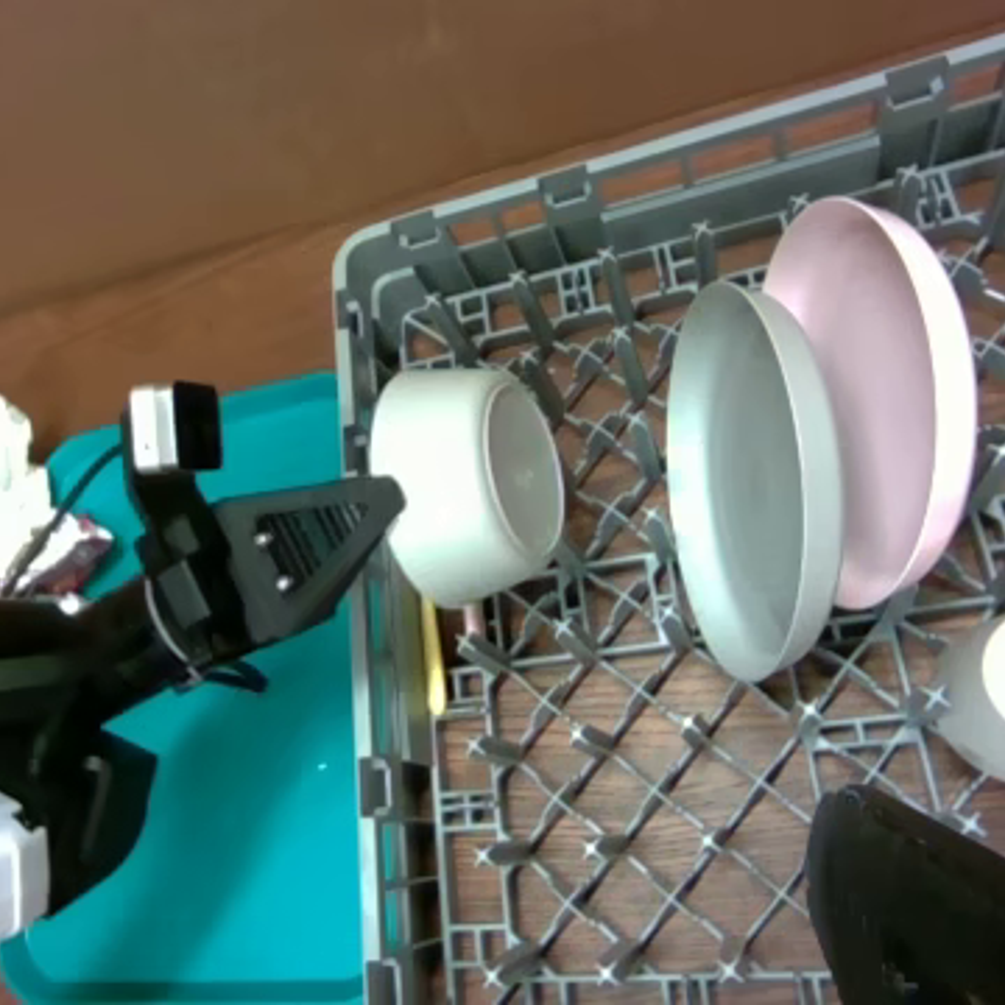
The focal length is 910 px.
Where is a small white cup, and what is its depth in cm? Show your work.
Location: (462, 434)
Endpoints: (442, 373), (494, 590)
Size in pixels = sqrt((494 - 442)^2 + (590 - 373)^2) = 223 px
Actual size: about 10.6 cm
Depth = focal length * actual size / size in pixels = 910 * 10.6 / 223 = 43.3 cm
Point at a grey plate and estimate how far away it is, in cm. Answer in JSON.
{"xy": [755, 431], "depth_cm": 43.1}
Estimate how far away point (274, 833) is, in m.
0.575
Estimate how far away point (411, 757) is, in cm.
50.6
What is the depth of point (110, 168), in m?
0.676
